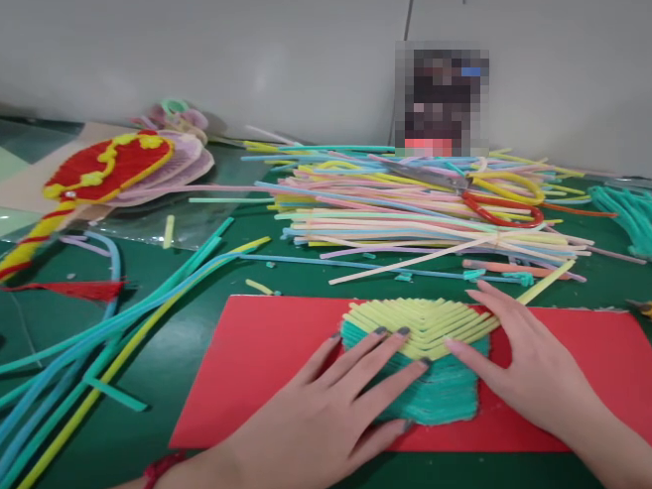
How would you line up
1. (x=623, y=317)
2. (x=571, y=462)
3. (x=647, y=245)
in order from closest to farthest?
(x=571, y=462)
(x=623, y=317)
(x=647, y=245)

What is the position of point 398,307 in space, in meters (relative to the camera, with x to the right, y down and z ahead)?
(0.065, 0.076, 0.266)

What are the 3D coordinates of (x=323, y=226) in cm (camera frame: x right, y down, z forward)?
(-0.1, -2.4, 32.4)

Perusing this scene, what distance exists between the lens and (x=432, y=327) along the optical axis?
249 millimetres

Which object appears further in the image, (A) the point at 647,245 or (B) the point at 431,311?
(A) the point at 647,245

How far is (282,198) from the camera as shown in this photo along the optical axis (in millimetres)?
357

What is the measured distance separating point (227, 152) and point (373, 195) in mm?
242

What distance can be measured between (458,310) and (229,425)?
21.1cm

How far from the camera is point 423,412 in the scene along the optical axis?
0.675 ft

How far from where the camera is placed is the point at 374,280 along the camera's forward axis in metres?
0.304

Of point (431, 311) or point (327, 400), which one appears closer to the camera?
point (327, 400)

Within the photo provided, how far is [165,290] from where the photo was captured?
0.999ft

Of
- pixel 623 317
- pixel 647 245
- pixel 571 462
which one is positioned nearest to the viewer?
pixel 571 462

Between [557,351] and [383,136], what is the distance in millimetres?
399

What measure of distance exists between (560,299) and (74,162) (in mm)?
575

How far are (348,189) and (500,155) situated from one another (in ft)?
0.754

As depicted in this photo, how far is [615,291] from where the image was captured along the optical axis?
27.5 cm

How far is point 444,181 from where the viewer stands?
0.350m

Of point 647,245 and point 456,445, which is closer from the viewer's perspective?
point 456,445

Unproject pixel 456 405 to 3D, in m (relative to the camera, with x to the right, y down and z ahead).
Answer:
(0.098, 0.164, 0.206)

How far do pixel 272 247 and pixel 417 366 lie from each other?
8.52 inches

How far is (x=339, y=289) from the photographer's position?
0.992 feet

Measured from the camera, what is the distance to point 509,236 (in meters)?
0.296
